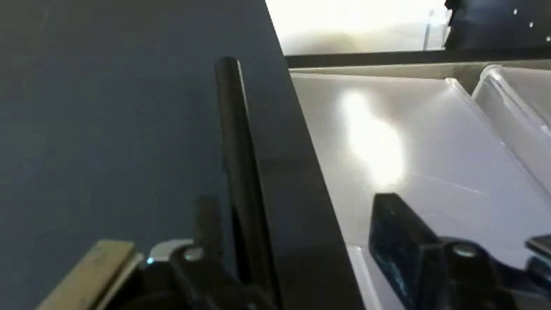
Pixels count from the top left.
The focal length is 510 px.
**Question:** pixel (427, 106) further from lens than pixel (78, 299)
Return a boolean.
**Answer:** True

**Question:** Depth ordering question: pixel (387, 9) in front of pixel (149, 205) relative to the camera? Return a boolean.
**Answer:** False

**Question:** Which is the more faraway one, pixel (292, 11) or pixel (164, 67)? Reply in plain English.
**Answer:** Looks like pixel (292, 11).

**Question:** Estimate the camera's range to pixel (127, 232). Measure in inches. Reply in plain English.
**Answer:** Close to 7.2 inches.

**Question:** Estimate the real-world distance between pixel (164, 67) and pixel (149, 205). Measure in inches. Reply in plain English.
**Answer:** They're about 4.4 inches apart.

